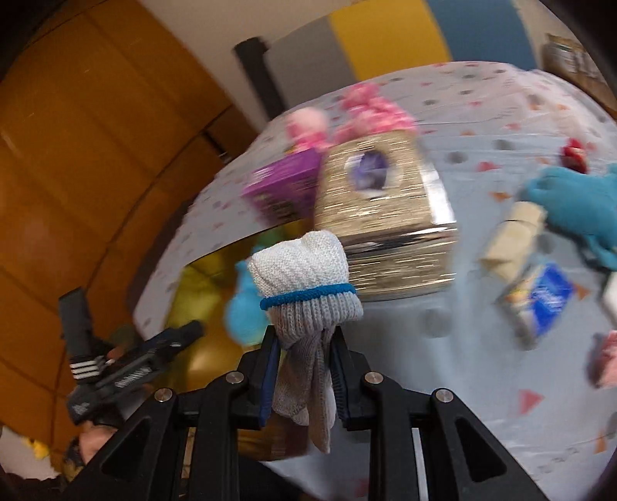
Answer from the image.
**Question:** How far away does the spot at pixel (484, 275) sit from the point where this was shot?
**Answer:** 19.0 cm

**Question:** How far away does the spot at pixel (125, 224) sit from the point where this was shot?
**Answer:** 82.5 cm

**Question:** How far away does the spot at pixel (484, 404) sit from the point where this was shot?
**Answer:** 13.0 cm

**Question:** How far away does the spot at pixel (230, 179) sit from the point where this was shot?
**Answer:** 68.4 cm

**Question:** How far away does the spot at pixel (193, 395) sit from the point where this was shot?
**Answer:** 6.7 cm

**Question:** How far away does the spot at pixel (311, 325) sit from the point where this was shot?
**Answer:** 9.6 cm

